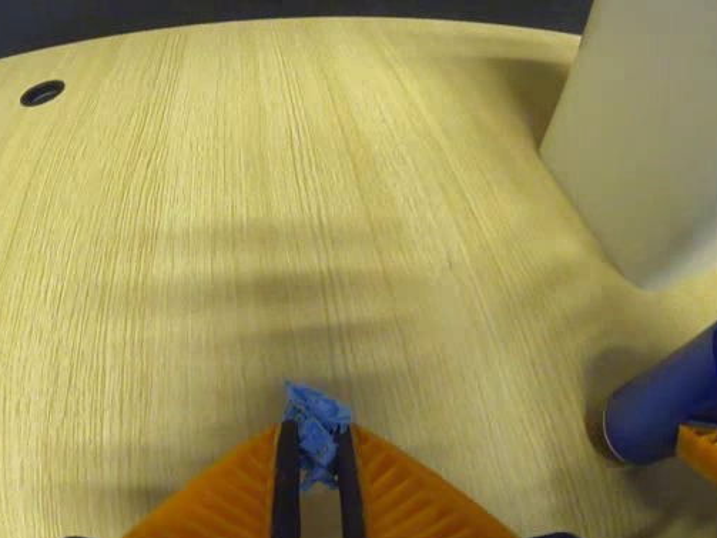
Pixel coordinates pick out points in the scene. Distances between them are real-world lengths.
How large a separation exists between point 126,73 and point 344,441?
14.62 inches

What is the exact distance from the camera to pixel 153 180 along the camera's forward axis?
262 mm

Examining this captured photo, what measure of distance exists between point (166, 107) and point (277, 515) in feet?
1.046

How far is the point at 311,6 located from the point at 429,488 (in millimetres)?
454

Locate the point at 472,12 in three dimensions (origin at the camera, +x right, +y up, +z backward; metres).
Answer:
(0.142, 0.331, -0.441)

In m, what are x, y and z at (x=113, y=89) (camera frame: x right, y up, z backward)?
(-0.200, 0.167, -0.310)

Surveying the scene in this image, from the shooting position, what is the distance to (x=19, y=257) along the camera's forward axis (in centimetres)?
21.9

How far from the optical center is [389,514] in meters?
0.094

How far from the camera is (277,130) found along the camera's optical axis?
0.984 feet

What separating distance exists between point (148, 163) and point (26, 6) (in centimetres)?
22.8

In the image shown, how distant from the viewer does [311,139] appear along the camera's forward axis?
0.975 feet

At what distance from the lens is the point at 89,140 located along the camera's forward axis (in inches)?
10.92

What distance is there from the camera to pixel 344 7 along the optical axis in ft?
1.299

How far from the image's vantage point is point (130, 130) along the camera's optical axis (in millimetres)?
285

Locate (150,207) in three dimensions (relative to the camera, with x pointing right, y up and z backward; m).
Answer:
(-0.124, 0.041, -0.250)

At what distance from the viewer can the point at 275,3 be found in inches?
14.26
